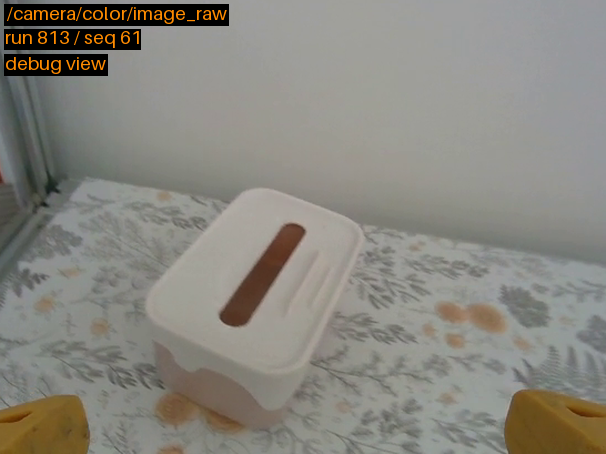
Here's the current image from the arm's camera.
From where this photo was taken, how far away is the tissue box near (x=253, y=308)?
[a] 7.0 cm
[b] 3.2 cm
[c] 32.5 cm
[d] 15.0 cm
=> [c]
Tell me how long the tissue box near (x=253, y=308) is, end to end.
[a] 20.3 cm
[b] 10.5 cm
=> [a]
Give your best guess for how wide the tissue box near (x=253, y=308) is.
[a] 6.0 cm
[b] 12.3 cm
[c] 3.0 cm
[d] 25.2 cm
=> [b]
